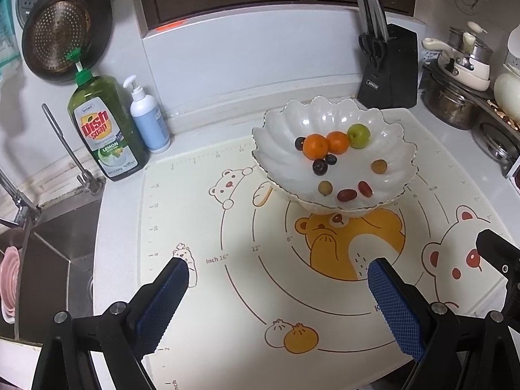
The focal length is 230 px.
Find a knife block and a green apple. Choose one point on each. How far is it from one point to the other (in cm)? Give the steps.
Knife block: pixel (389, 87), depth ~ 47.9 cm
Green apple: pixel (357, 133), depth ~ 41.1 cm
Difference across the image ~ 19.1 cm
Depth difference = 47.9 - 41.1 = 6.8 cm
Distance = sqrt(difference across the image**2 + depth difference**2) = sqrt(19.1**2 + 6.8**2) = 20.3 cm
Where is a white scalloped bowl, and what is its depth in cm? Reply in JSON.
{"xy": [286, 165], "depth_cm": 41.1}
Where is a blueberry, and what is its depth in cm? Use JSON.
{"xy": [319, 165], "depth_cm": 38.3}
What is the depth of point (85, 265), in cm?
31.0
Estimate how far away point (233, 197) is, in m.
0.387
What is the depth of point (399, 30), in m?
0.388
